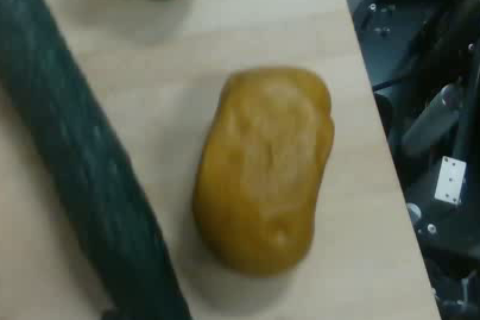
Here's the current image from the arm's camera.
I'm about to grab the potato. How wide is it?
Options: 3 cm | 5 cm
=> 5 cm
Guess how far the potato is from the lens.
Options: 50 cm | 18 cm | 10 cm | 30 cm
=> 30 cm
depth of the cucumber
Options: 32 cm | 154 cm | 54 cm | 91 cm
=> 32 cm
